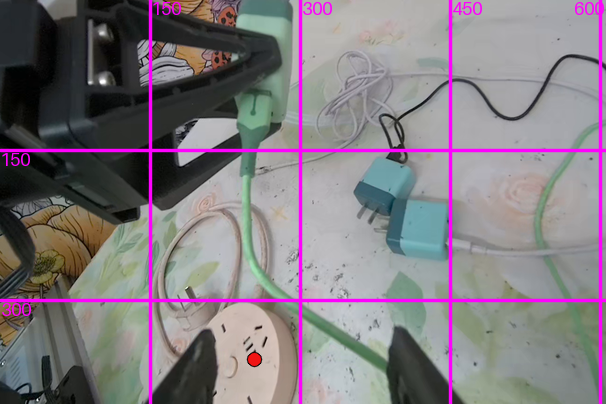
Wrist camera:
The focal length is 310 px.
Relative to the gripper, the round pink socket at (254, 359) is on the left.
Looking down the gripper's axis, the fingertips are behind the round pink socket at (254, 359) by 0.105 metres.
